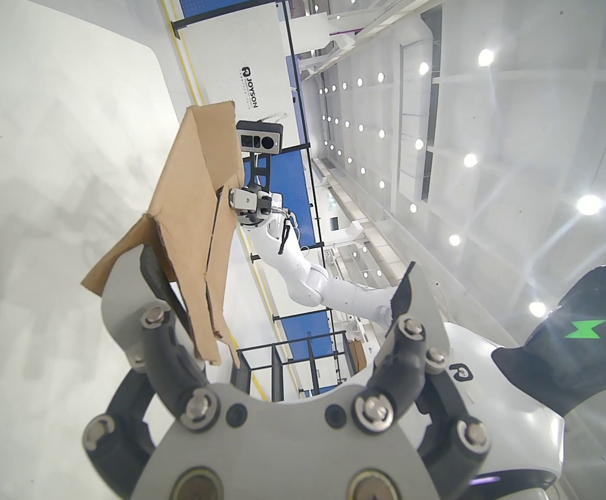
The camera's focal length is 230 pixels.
What distance separates the spot at (436, 138) from the camera (m)? Number only.
4.01
What's the straight distance from the spot at (347, 411) over to the spot at (226, 46) (m)? Number only.
3.23
How far back from the lens is the spot at (311, 33) (m)? Number only.
3.65
